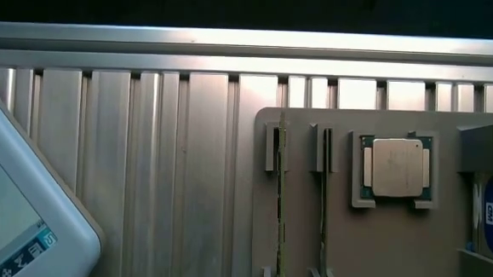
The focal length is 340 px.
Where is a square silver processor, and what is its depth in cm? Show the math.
Location: (397, 169)
Opposite edges: (364, 168), (423, 168)
Apparent size = 423 - 364 = 59 px
True size ≈ 4.3 cm
Depth = focal length * true size / apparent size = 340 * 4.3 / 59 = 24.8 cm
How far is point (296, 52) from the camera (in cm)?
27.3
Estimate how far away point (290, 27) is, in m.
1.109
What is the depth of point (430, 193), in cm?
24.7
